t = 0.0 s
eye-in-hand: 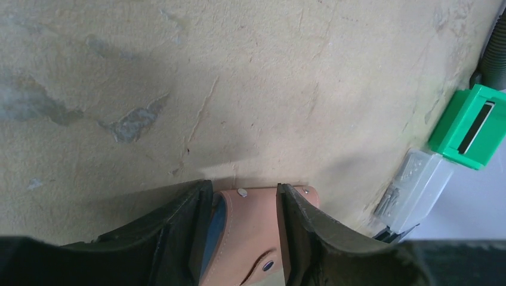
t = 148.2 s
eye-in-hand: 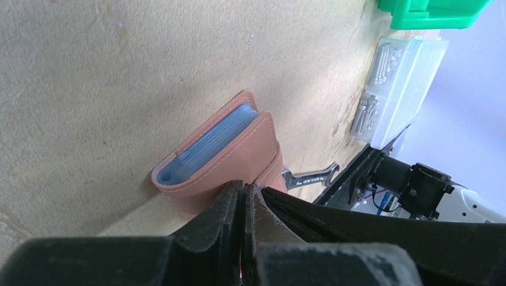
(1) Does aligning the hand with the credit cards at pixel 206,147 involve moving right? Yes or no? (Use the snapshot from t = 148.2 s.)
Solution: no
